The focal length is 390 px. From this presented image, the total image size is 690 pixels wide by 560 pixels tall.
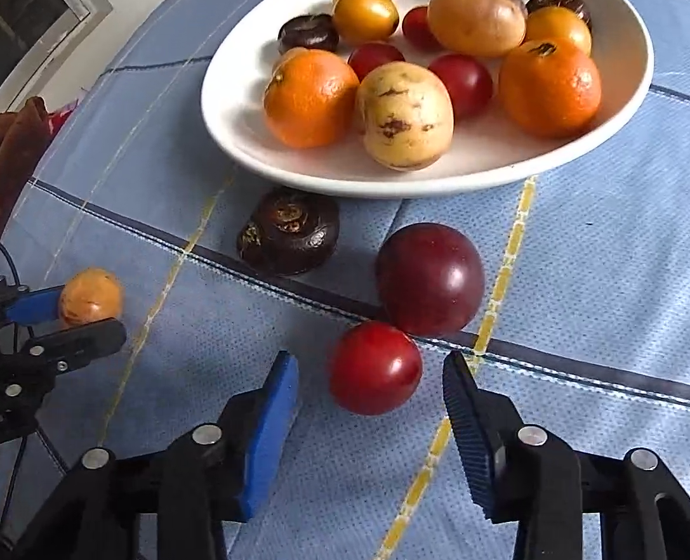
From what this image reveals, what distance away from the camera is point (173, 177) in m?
0.24

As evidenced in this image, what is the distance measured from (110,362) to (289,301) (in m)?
0.12

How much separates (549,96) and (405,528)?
6.59 inches

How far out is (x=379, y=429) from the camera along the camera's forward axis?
5.36 inches

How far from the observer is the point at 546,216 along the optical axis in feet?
0.48

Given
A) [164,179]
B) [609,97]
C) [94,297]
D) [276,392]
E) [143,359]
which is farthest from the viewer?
[164,179]

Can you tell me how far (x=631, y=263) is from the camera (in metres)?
0.12

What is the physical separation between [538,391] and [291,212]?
0.395 feet

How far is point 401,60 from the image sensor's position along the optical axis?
168 mm

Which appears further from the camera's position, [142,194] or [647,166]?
[142,194]

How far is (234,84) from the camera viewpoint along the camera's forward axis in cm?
21.5

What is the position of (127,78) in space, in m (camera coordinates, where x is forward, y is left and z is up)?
(0.345, 0.247, 0.220)

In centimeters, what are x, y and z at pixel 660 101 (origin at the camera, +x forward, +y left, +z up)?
(14.3, -16.9, 9.6)

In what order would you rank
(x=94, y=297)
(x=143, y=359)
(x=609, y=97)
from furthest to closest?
(x=143, y=359) → (x=94, y=297) → (x=609, y=97)

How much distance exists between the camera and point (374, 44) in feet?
0.55

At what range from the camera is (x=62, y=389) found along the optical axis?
7.99 inches

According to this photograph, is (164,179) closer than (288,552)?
No

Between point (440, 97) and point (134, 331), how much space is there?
0.19m

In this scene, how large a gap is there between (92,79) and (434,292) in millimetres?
1386

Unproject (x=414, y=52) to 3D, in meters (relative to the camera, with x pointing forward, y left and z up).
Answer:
(0.194, -0.038, 0.130)

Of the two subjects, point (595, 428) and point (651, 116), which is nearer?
point (595, 428)

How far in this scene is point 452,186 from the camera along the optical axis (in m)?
0.12
